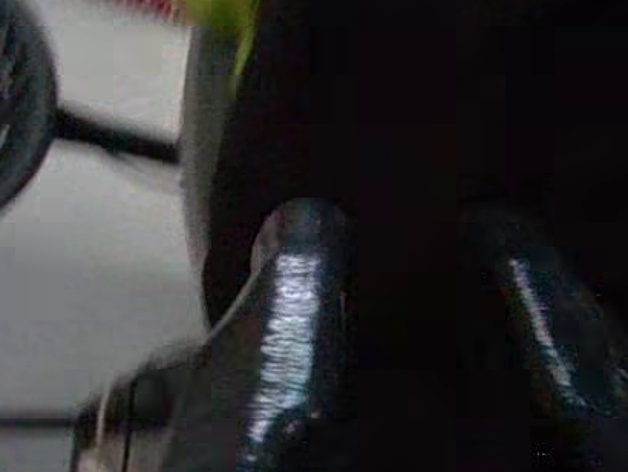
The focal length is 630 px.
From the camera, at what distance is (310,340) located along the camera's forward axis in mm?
63

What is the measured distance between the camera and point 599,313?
6.6 centimetres

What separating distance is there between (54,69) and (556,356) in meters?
0.53

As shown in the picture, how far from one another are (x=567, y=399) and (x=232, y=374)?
32 millimetres

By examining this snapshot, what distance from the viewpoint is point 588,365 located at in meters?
0.06

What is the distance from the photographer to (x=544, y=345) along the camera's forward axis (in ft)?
0.21

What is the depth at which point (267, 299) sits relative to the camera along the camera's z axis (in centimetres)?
6.6

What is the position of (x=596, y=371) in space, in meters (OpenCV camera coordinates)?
(0.028, 0.013, 0.060)

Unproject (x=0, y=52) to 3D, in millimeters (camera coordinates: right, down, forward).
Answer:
(-245, -144, 501)

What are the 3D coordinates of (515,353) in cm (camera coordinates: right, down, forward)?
(2.2, 1.3, 6.8)

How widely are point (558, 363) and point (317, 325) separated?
25mm

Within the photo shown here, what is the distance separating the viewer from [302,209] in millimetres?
83

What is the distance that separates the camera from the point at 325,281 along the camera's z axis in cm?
7.1

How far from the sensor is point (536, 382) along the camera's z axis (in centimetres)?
6.2

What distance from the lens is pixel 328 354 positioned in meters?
0.06
